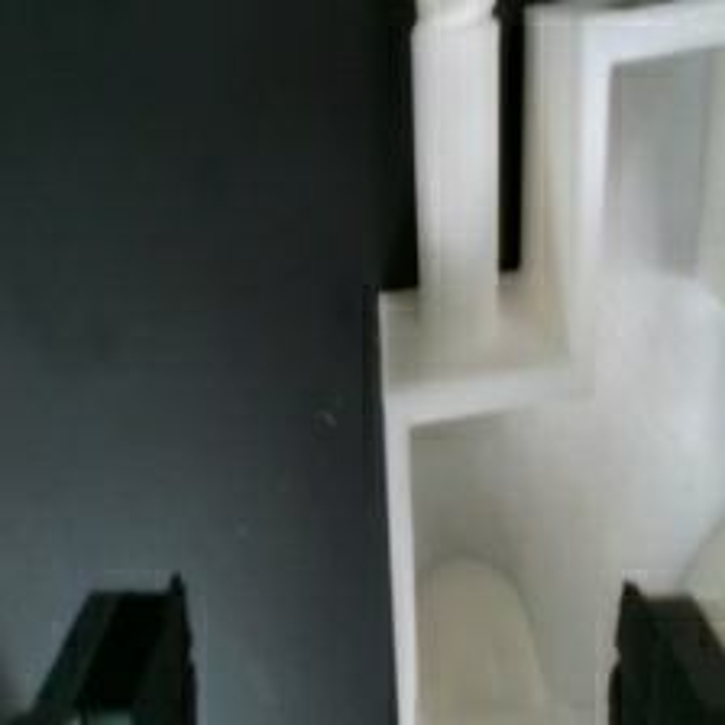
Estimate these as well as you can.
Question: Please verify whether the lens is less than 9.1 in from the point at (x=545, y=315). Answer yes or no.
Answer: yes

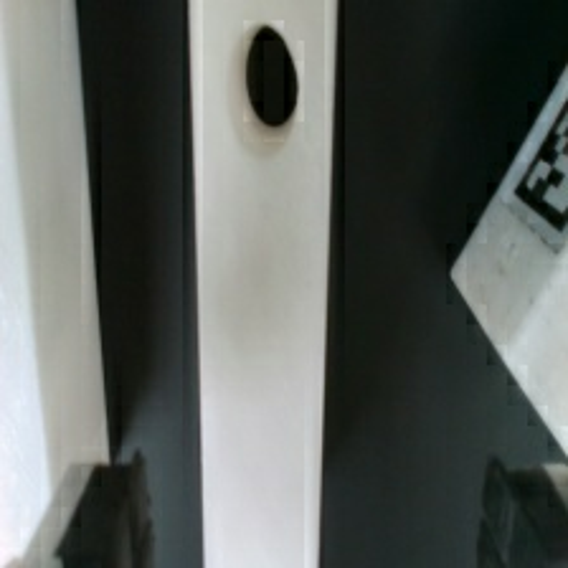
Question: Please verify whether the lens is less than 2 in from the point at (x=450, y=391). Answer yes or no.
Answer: no

